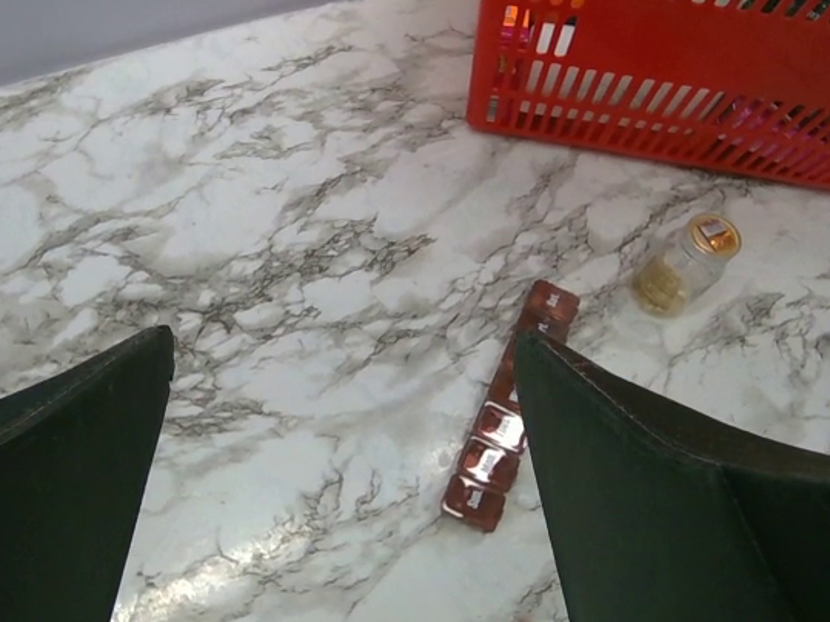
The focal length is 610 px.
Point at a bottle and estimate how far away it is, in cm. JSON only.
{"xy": [696, 251], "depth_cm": 43.8}
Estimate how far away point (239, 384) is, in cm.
46.4
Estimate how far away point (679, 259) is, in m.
0.457
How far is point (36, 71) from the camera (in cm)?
61.3
